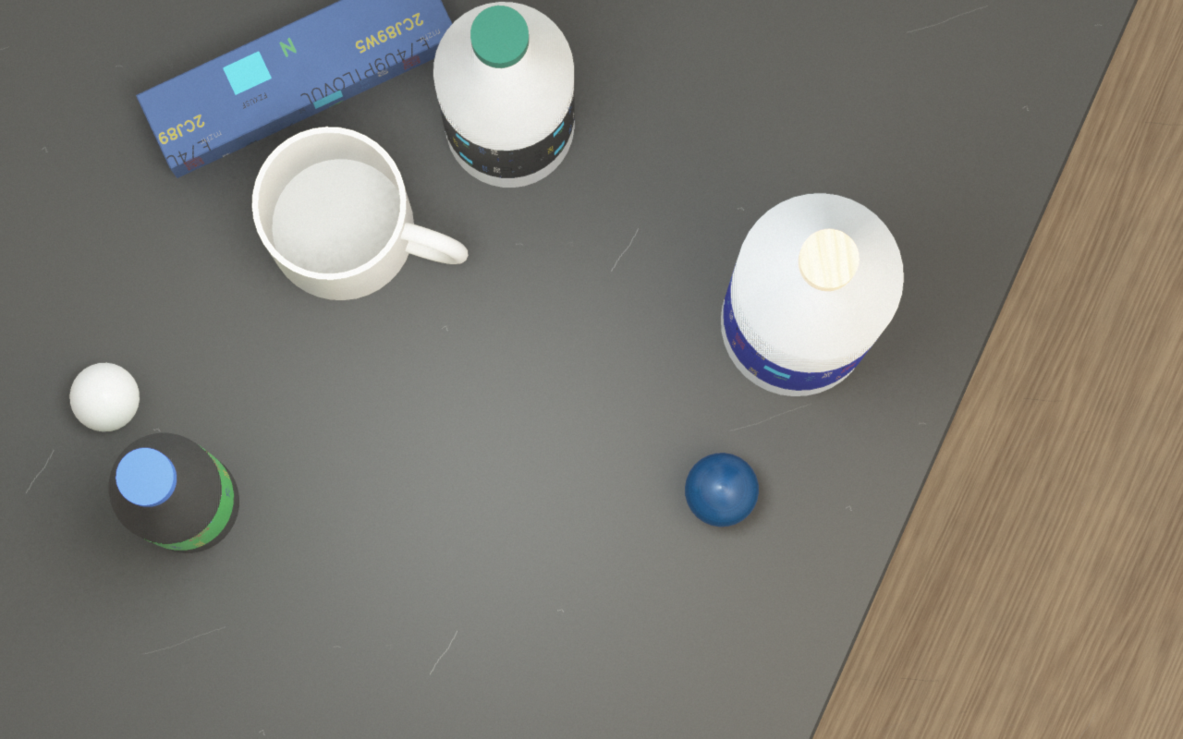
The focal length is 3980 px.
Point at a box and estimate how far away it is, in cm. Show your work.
Position in the image: (289, 77)
Endpoints: (279, 29), (318, 112)
Size in the image = √((318 - 279)² + (112 - 29)²) = 92 px
Actual size ≈ 5.3 cm
Depth = focal length · actual size / size in the image = 3980 · 5.3 / 92 = 229.3 cm
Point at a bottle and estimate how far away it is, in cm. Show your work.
Position in the image: (811, 294)
Endpoints: (737, 259), (882, 331)
Size in the image = √((882 - 737)² + (331 - 259)²) = 162 px
Actual size ≈ 8.5 cm
Depth = focal length · actual size / size in the image = 3980 · 8.5 / 162 = 208.8 cm
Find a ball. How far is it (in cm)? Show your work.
Position in the image: (104, 397)
Endpoints: (70, 397), (139, 397)
Size in the image = 139 - 70 = 69 px
Actual size ≈ 3.9 cm
Depth = focal length · actual size / size in the image = 3980 · 3.9 / 69 = 225.0 cm
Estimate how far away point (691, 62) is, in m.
2.340
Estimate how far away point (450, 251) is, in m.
2.245
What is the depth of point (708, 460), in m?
2.285
